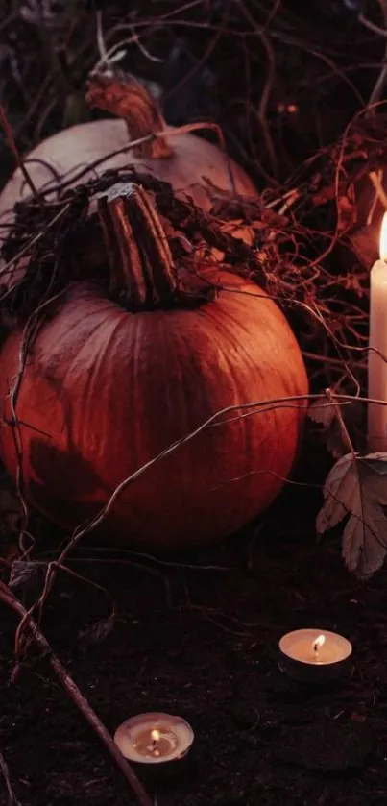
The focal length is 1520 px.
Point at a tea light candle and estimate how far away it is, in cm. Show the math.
Location: (154, 738)
Endpoints: (114, 739), (193, 737)
Apparent size = sqrt((193 - 114)**2 + (739 - 737)**2) = 79 px
Real size ~ 3.8 cm
Distance from the camera = focal length * real size / apparent size = 1520 * 3.8 / 79 = 73.1 cm
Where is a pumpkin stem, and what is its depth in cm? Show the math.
Location: (135, 248)
Endpoints: (118, 183), (151, 307)
Apparent size = sqrt((151 - 118)**2 + (307 - 183)**2) = 128 px
Real size ~ 7.4 cm
Distance from the camera = focal length * real size / apparent size = 1520 * 7.4 / 128 = 87.9 cm
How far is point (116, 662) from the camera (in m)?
0.815
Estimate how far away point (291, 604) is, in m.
0.860
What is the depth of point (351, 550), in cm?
79.2
